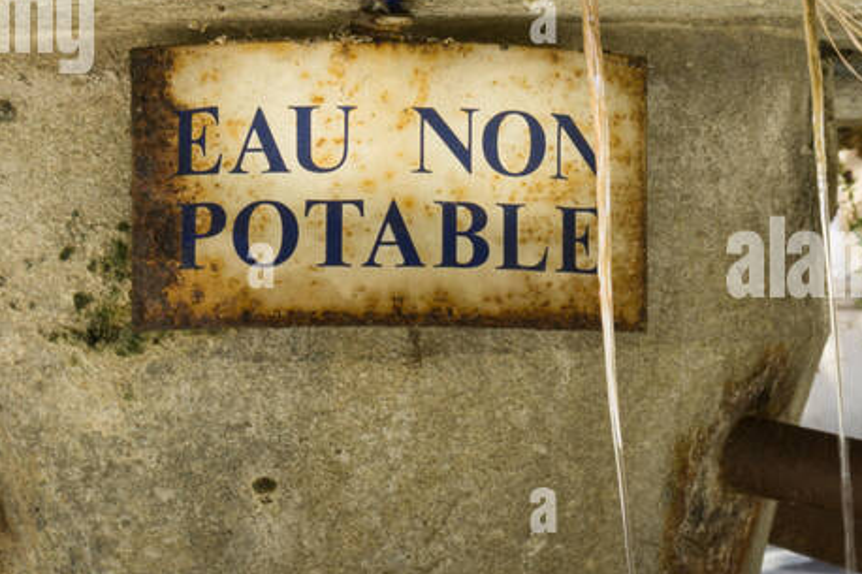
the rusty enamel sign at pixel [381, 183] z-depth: 1.3 m
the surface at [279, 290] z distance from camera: 1.3 m
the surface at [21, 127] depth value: 1.4 m
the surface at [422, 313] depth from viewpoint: 1.3 m
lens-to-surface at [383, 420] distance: 1.4 m
